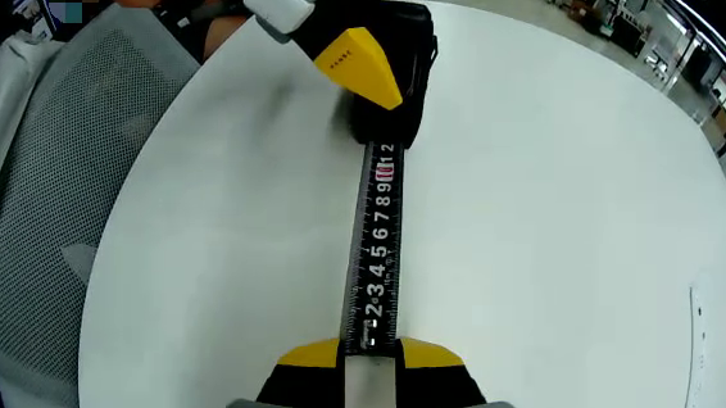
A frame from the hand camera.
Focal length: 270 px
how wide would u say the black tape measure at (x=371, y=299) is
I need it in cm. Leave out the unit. 2.3
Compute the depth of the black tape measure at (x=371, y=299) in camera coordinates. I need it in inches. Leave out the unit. 4.7
